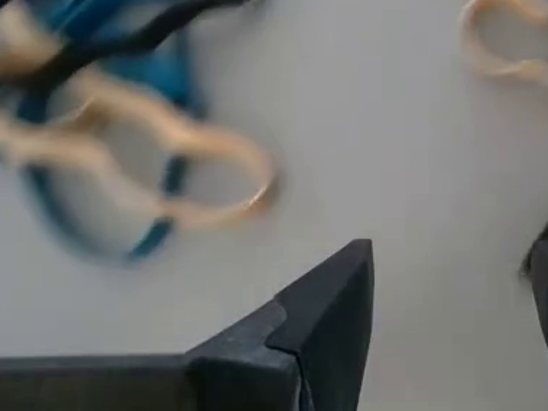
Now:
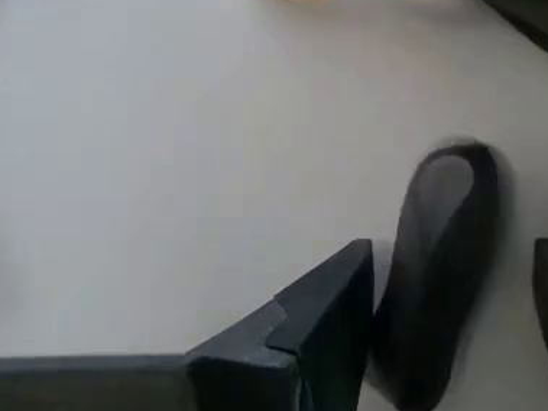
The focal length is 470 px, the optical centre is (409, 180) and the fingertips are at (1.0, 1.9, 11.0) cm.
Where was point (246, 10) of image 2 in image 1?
[462, 77]
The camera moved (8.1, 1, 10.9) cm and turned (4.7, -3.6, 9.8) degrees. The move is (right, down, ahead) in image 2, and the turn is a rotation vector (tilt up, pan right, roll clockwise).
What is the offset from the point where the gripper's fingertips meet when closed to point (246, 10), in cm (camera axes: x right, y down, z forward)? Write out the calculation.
In image 1: (462, 77)
Lens distortion: small
With the camera's turn undone = (462, 77) rotated by (-4.7, 3.6, -9.8) degrees = (476, 106)
Parallax in x = 476 − 246 = 230 px
Pixels from centre = 476 − 409 = 67 px
Depth = (focal length × move right − pixels from centre × move ahead) ÷ parallax = (470 × 8.1 − 67 × 10.9) ÷ 230 = (3807 − 730.3) ÷ 230 = 3076.7 ÷ 230 = 13.4 cm
Right of the camera = (x − centre x) × depth ÷ focal length = (246 − 409) × 13.4 ÷ 470 = -4.6 cm
Down from the camera = (y − centre y) × depth ÷ focal length = (10 − 180) × 13.4 ÷ 470 = -4.8 cm
From the fingertips = (right, down, depth) − fingertips = (-4.6, -4.8, 13.4) − (1.0, 1.9, 11.0) = (-5.6, -6.7, 2.4) cm
Between the fingers? no
